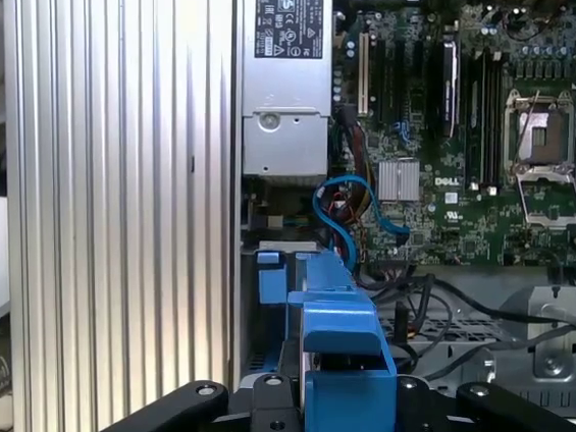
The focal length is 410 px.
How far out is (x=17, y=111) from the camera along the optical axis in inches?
18.65

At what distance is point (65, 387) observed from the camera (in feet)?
1.529

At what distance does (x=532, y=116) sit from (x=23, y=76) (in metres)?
0.578

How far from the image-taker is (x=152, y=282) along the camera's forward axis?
0.466 meters

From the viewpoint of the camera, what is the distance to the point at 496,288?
454mm

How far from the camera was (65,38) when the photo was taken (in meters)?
0.473

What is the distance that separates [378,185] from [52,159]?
375 millimetres

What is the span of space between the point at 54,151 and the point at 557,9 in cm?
58.2

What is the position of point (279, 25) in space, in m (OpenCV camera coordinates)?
(-0.006, -0.140, 0.301)

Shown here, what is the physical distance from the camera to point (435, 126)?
395mm

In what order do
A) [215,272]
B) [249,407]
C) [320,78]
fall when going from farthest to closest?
[215,272]
[320,78]
[249,407]

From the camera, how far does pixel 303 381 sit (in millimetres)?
106

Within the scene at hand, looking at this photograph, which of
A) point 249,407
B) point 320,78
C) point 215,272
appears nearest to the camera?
point 249,407

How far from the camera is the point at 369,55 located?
1.436 feet

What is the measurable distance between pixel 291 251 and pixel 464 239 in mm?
240

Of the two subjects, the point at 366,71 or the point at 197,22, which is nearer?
the point at 366,71

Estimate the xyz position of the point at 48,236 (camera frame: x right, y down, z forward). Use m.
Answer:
(-0.280, 0.024, 0.471)

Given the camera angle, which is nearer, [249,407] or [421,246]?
[249,407]

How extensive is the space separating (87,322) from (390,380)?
456mm

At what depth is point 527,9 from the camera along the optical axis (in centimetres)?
43.4

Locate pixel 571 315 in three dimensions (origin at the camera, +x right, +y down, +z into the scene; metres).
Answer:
(0.257, 0.090, 0.354)

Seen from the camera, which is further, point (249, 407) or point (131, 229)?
point (131, 229)

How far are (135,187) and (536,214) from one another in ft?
1.489
